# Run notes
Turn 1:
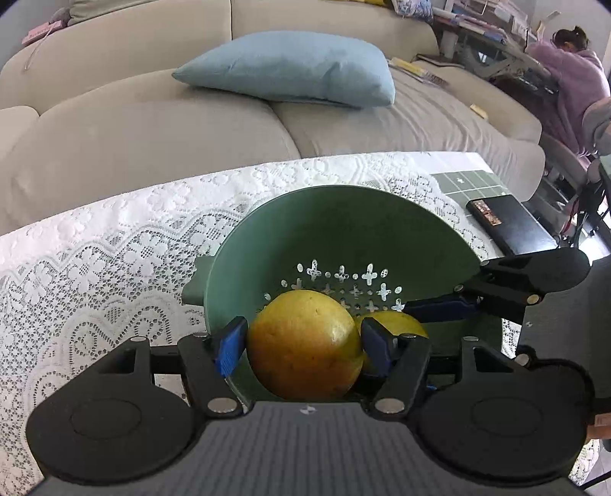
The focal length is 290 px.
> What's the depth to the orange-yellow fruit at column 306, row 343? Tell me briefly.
Depth: 123 mm.
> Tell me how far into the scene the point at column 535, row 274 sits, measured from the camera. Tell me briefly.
Maybe 125 mm.
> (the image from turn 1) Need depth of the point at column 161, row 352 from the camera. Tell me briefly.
88 mm.
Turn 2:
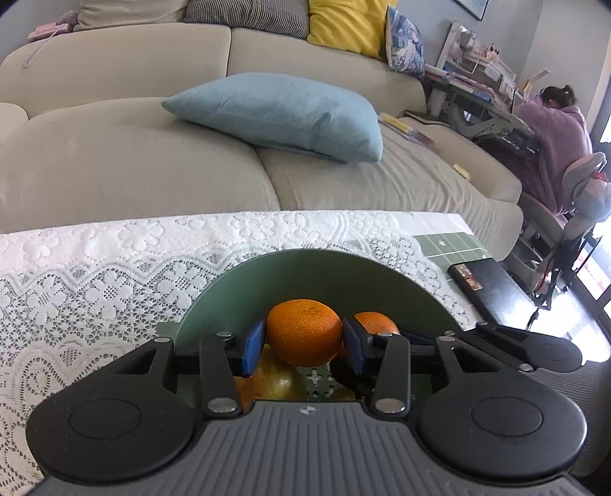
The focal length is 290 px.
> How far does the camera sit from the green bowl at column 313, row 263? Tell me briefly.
216 mm.
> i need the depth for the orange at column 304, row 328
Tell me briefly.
About 134 mm.
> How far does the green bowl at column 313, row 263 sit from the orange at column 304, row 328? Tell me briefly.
Somewhere around 87 mm.
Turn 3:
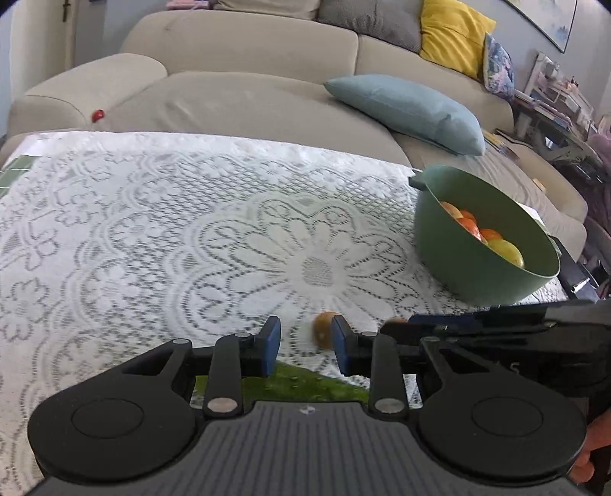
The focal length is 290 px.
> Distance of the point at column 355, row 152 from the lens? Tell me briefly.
It's 510 mm away.
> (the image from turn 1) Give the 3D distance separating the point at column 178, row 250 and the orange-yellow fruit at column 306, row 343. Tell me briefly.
Roughly 202 mm in a straight line.
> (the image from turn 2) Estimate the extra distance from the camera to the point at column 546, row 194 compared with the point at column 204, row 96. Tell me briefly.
512 mm more distance.
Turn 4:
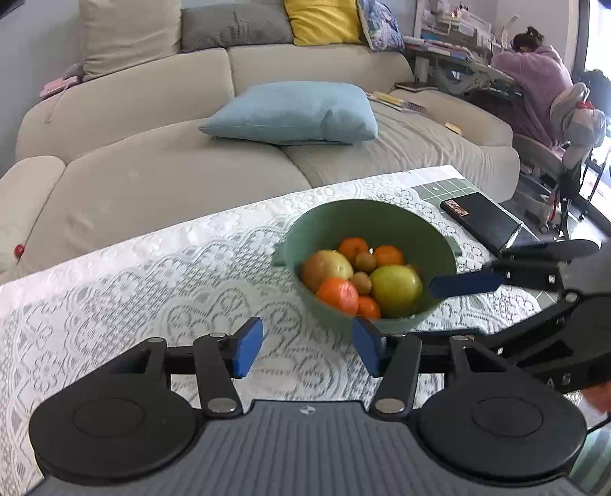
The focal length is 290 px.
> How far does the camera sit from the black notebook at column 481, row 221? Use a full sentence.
The camera is 479 mm from the black notebook at column 481, row 221.
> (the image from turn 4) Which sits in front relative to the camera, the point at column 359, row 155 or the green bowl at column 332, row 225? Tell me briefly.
The green bowl at column 332, row 225 is in front.
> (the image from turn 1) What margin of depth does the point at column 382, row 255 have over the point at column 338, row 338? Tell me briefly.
134 mm behind.
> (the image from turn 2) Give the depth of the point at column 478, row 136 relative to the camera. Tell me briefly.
1209 mm.
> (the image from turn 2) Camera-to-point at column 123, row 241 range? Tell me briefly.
Somewhere near 271 mm.
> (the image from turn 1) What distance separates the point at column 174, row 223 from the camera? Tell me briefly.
Its depth is about 292 mm.
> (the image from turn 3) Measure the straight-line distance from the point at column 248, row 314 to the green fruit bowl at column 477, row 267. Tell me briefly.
Close to 197 mm.
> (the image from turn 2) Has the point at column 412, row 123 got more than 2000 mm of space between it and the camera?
nope
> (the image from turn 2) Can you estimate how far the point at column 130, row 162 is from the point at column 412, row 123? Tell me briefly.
I'd say 1139 mm.
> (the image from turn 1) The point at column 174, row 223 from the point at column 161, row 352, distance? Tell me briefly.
Estimated: 236 mm.
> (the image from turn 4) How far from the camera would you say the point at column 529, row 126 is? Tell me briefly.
The depth is 1033 mm.
